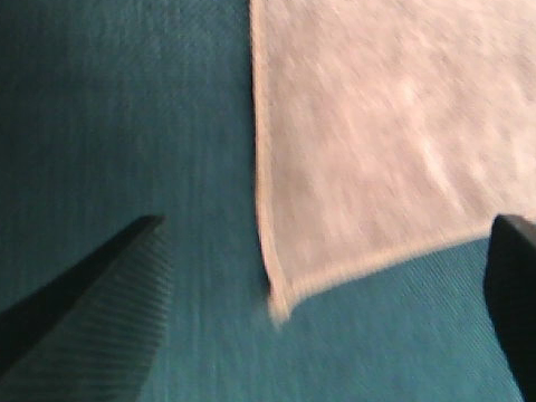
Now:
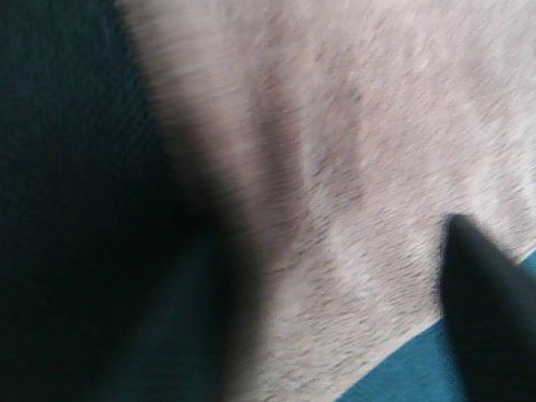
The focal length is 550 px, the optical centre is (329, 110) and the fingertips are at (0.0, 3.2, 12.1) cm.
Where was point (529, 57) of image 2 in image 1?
out of view
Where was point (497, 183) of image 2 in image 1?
out of view
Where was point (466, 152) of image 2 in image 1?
[515, 119]
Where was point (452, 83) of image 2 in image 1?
[506, 67]
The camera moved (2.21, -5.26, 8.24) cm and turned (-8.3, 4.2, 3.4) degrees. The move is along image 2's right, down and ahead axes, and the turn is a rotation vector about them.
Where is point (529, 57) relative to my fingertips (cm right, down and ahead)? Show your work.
Match in image 1: out of view, so can't triangulate
Depth ≈ 20.7 cm
Right of the camera = (x - centre x) × depth / focal length = (529 - 329) × 20.7 / 550 = 7.5 cm
Down from the camera = (y - centre y) × depth / focal length = (57 - 110) × 20.7 / 550 = -2.0 cm
Offset = (right, down, depth) - fingertips = (7.5, -2.0, 20.7) - (0.0, 3.2, 12.1) = (7.5, -5.2, 8.6) cm
If I closed now, would that point be between the fingertips? no
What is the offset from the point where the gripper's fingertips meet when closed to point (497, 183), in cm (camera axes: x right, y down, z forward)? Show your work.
Match in image 1: out of view, so can't triangulate
Depth ≈ 19.9 cm
Right of the camera = (x - centre x) × depth / focal length = (497 - 329) × 19.9 / 550 = 6.1 cm
Down from the camera = (y - centre y) × depth / focal length = (183 - 110) × 19.9 / 550 = 2.6 cm
Offset = (right, down, depth) - fingertips = (6.1, 2.6, 19.9) - (0.0, 3.2, 12.1) = (6.1, -0.6, 7.8) cm
If I closed now, would that point be between the fingertips? no
